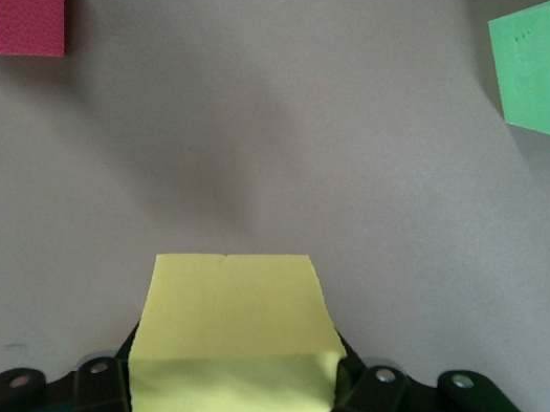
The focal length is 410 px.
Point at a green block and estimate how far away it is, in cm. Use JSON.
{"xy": [544, 44], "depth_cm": 18.3}
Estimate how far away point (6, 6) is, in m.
0.201
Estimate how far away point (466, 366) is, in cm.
29.3
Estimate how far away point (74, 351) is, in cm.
32.6
